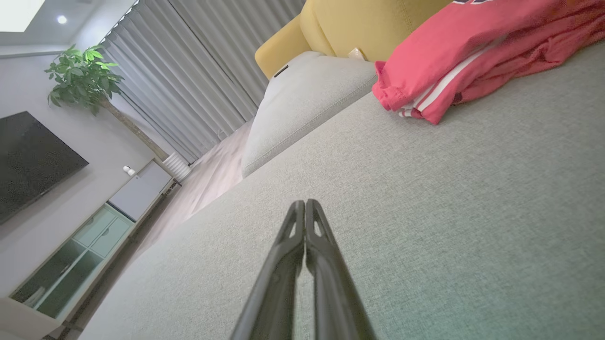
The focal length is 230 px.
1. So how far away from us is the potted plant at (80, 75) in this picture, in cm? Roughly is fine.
252 cm.
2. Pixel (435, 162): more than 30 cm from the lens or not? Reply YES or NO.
NO.
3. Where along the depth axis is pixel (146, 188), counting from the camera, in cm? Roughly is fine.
260 cm.
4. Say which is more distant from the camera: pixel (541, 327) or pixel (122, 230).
Pixel (122, 230).
